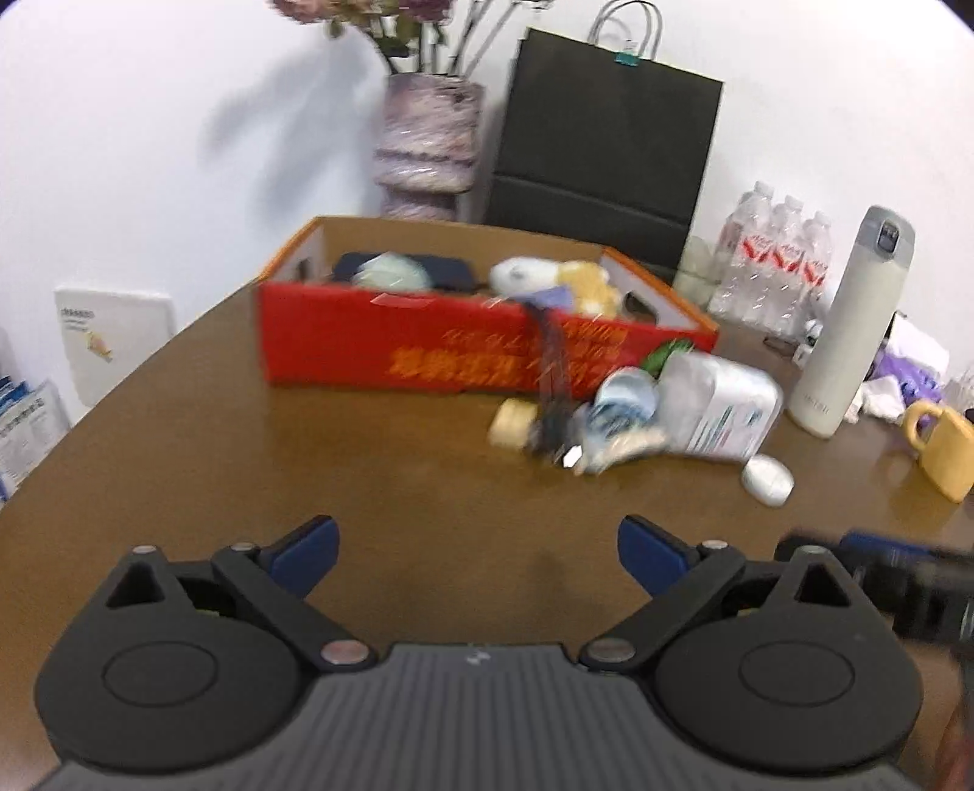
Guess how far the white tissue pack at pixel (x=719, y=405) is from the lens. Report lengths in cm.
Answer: 26.0 cm
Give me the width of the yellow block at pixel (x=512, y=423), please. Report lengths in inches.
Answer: 0.9 in
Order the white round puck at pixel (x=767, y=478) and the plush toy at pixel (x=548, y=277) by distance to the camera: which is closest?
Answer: the white round puck
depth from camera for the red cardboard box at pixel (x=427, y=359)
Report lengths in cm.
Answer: 28.2 cm
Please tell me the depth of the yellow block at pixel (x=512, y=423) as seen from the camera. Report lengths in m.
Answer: 0.269 m
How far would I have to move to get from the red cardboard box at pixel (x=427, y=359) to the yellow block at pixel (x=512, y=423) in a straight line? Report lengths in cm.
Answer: 6.6 cm
